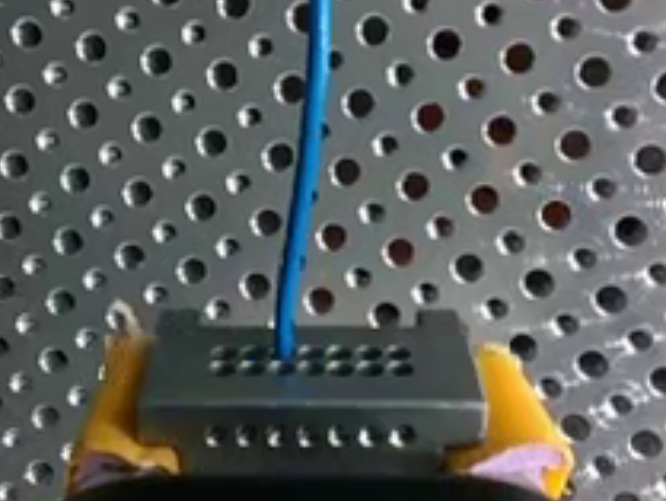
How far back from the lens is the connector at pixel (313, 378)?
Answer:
Close to 117 millimeters.
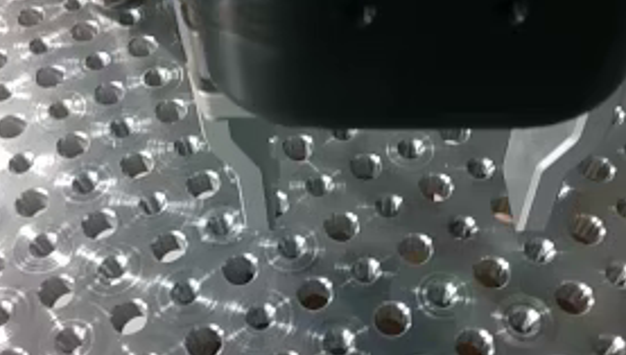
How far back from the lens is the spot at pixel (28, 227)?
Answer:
Close to 184 millimeters.
